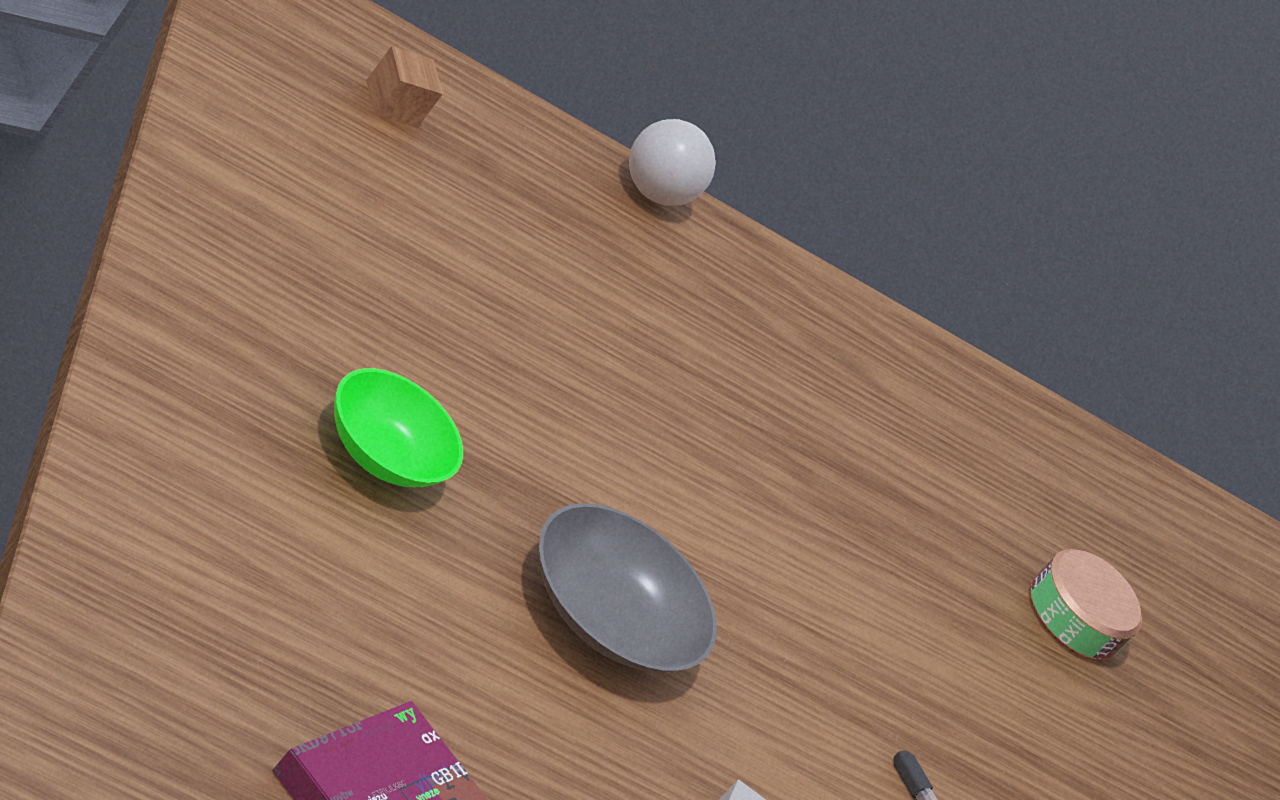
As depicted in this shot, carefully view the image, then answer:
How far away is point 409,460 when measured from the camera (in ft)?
9.234

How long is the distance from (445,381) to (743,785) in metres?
0.375

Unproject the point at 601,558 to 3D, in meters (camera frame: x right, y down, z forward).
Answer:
(-0.027, 0.109, 2.859)

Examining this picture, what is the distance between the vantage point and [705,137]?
3187 millimetres

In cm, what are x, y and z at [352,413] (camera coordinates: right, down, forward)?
(-19.5, 0.9, 280.9)

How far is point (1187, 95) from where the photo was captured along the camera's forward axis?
224.54 inches

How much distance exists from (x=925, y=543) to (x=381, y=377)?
1.642ft

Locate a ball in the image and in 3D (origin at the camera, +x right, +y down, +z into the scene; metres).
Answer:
(672,162), at (0.025, -0.182, 3.164)

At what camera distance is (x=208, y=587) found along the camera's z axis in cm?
261.9

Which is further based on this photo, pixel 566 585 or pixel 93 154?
pixel 93 154

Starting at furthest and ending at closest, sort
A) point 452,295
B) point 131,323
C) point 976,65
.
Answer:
point 976,65 > point 452,295 > point 131,323

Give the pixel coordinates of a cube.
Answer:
(404, 87)

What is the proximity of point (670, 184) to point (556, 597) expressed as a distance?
20.07 inches

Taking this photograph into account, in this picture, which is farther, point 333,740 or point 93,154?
point 93,154

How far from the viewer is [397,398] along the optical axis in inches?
111.47

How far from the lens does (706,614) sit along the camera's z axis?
112.17 inches

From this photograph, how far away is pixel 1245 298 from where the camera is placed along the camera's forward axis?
5.410 m

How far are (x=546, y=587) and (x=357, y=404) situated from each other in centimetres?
18.2

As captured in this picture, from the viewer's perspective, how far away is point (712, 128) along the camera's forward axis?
493.9 centimetres
